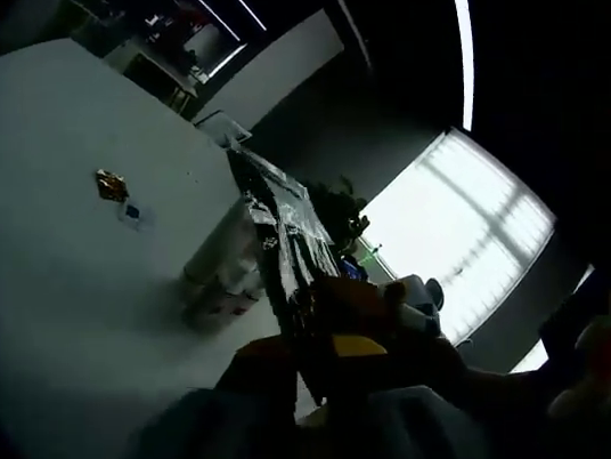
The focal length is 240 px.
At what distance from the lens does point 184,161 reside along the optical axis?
2.072ft

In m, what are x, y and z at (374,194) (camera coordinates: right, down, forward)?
(0.770, -0.387, 2.600)

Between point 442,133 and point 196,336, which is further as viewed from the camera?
point 442,133

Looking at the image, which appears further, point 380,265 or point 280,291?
point 380,265

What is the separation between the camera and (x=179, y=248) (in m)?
0.367

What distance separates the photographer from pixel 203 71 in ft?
13.542

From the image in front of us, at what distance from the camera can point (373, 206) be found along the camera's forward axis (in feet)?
8.619

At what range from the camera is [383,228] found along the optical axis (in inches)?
98.66

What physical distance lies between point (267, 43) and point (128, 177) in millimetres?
2834

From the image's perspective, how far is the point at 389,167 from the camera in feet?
8.519

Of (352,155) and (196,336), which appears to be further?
(352,155)

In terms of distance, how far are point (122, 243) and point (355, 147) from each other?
290.7 cm

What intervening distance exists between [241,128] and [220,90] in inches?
61.41

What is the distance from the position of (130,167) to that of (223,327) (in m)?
0.358

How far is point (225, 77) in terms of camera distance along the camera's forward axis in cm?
238.1

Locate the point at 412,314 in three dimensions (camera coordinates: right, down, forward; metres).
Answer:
(0.082, 0.066, 0.166)

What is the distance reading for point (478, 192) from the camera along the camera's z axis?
2.084m
